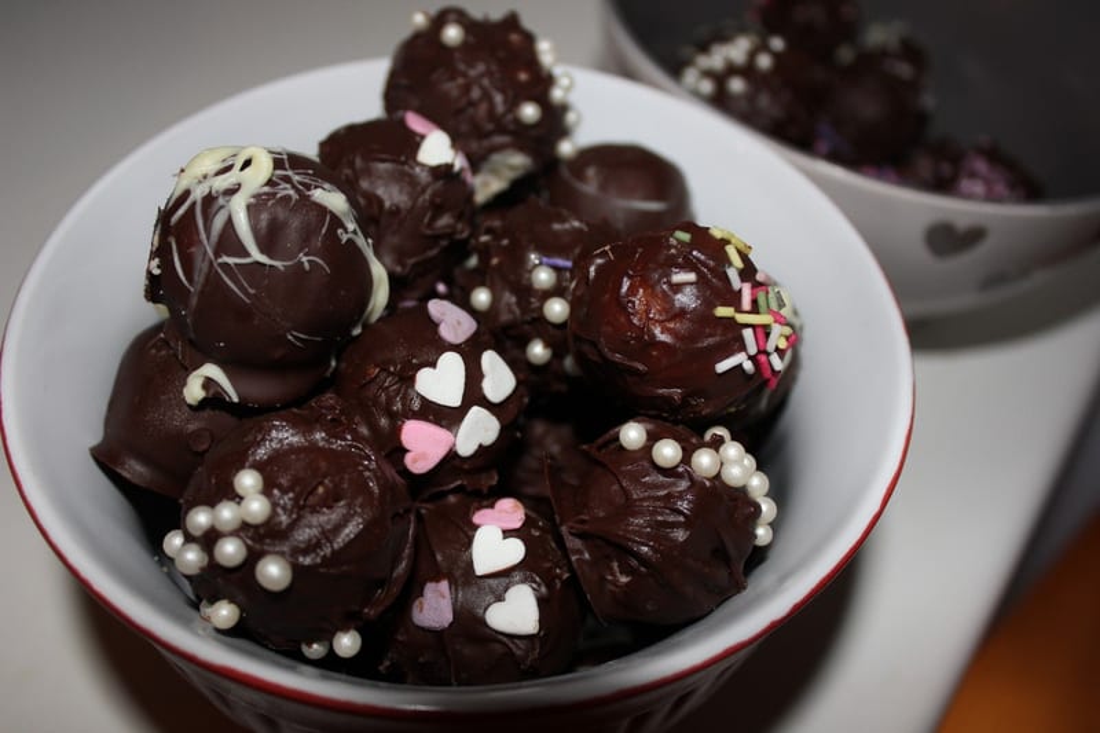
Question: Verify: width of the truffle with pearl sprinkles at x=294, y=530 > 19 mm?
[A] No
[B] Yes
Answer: B

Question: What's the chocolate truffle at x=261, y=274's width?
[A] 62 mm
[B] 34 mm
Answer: B

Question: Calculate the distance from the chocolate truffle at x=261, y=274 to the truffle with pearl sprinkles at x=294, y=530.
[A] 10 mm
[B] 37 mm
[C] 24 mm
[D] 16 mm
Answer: B

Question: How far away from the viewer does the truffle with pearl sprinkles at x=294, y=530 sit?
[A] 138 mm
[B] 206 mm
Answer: B

